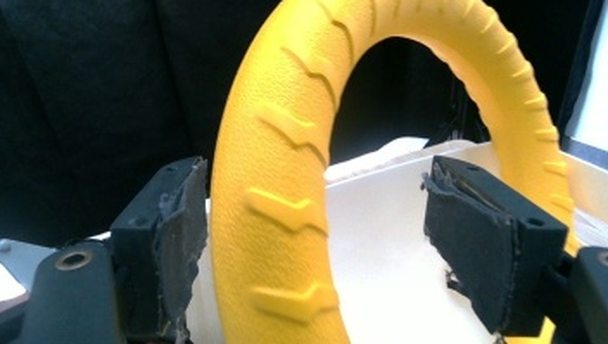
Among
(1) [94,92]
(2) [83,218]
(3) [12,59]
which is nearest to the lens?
(3) [12,59]

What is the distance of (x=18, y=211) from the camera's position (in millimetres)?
1099

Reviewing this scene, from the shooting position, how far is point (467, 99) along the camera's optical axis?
4.535ft

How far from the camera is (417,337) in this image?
1.077 feet

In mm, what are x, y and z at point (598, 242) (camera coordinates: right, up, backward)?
(209, -50, -278)

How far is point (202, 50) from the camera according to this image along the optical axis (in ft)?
3.63

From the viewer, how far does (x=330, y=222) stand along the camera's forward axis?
0.944 feet

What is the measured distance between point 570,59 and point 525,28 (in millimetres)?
155

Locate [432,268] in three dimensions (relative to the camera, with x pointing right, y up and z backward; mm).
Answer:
(114, -86, -342)

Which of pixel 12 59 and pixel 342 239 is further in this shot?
pixel 12 59

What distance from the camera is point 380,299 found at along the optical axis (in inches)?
13.12

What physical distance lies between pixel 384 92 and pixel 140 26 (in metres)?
0.90

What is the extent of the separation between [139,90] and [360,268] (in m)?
0.99

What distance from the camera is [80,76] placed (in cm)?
99.0

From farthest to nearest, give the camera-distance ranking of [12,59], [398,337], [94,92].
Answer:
[94,92], [12,59], [398,337]

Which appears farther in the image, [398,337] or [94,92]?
[94,92]

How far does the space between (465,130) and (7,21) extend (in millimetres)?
1459

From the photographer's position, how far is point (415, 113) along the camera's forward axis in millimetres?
1513

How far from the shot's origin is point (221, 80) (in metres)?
1.17

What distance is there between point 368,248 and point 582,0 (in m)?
1.09

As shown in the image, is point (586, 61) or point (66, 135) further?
point (586, 61)

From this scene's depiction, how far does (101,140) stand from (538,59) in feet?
4.38

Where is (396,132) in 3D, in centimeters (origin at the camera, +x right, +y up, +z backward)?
(38.2, 16.6, -157.9)
